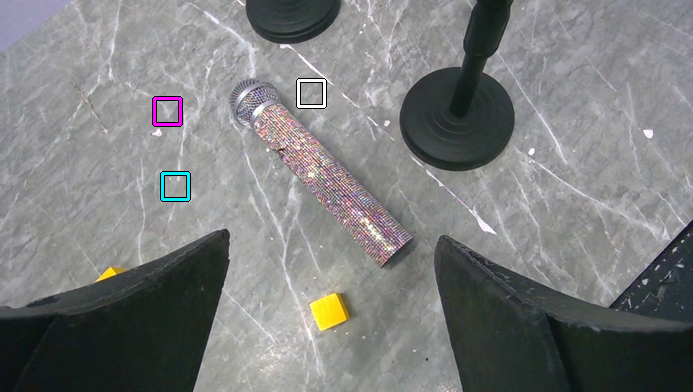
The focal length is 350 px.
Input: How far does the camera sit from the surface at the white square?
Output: 38.8 cm
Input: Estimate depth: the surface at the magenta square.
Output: 40.6 cm
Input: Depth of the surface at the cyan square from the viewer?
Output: 37.6 cm
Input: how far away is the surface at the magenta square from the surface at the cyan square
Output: 9.6 cm
